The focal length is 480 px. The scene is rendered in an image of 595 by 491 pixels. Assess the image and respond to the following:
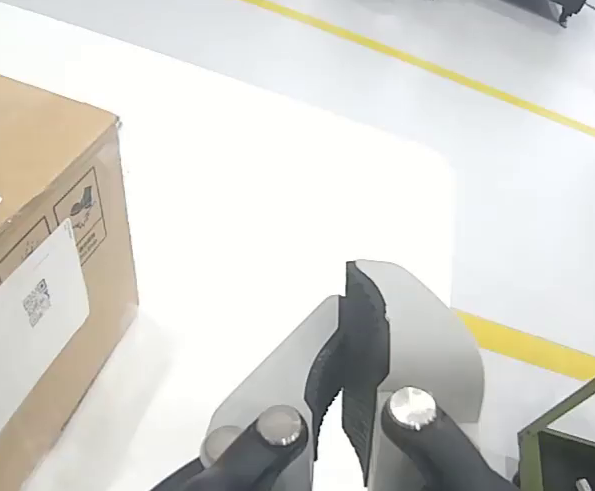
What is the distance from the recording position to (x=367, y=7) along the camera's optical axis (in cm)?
255.2

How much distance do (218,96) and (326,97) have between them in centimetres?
138.3

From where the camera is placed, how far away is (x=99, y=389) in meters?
0.327

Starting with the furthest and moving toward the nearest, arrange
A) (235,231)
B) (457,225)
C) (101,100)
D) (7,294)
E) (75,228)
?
(457,225), (101,100), (235,231), (75,228), (7,294)

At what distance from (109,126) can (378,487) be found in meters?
0.224

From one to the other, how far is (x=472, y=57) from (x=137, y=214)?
244.7cm

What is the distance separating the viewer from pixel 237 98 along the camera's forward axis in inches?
23.30

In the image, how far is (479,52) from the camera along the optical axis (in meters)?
2.509

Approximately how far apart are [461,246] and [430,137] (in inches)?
22.74

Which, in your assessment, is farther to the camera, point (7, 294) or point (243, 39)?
point (243, 39)

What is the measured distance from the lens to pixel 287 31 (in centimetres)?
218.5

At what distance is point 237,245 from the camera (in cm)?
43.7

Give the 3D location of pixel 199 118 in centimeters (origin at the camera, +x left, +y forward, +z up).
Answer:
(10.9, 55.1, 13.5)

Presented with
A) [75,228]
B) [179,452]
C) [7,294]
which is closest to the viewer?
[7,294]

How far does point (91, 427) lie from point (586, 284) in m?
1.592

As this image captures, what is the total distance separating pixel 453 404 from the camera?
9.1 centimetres

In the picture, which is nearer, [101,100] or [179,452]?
[179,452]

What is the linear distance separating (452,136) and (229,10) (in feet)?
3.607

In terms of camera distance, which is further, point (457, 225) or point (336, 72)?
point (336, 72)

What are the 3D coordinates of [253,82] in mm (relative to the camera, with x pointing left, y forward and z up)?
(171, 1858, 590)

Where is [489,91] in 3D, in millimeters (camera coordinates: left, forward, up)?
(-885, 2249, 724)

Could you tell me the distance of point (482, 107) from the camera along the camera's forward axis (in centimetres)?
213.2

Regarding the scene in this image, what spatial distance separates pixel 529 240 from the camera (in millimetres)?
1576
